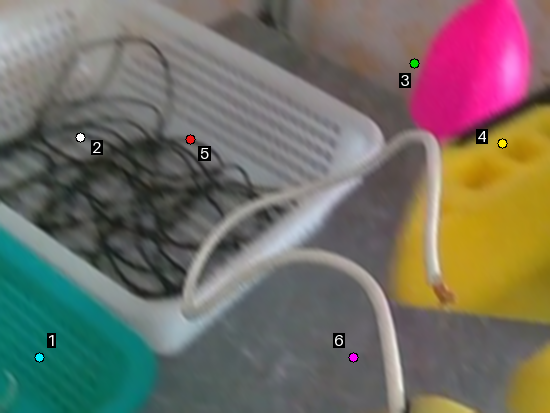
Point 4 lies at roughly 17.1 centimeters from the camera.
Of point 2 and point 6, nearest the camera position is point 6.
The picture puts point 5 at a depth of 74.3 centimeters.
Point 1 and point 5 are 27.8 centimeters apart.
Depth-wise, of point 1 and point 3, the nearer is point 1.
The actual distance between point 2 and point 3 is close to 38.3 centimeters.
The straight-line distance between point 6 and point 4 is 44.2 centimeters.
